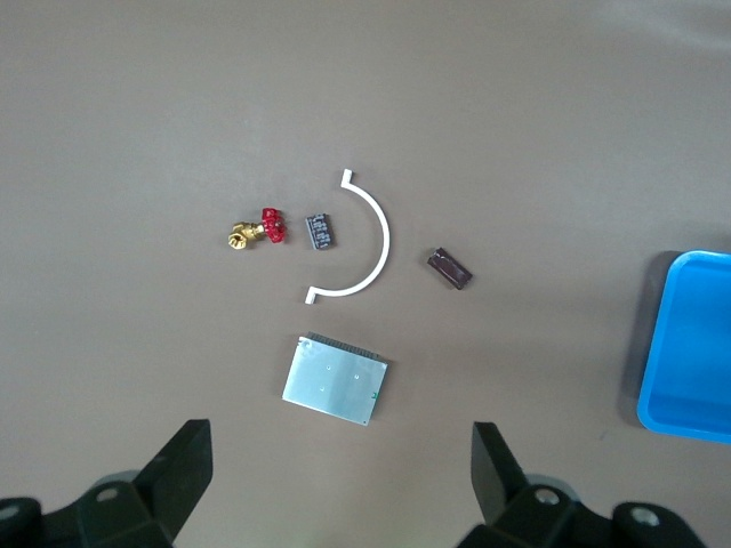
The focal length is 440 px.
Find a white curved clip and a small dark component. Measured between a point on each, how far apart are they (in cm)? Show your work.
White curved clip: at (346, 185), depth ≈ 61.9 cm
Small dark component: at (440, 262), depth ≈ 62.2 cm
Difference in the image plane ≈ 16.9 cm
Depth difference = 62.2 - 61.9 = 0.3 cm
Total distance = sqrt(difference in the image plane^2 + depth difference^2) = sqrt(16.9^2 + 0.3^2) = 16.9 cm
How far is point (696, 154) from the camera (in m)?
0.609
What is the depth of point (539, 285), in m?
0.639
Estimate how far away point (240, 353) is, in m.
0.671
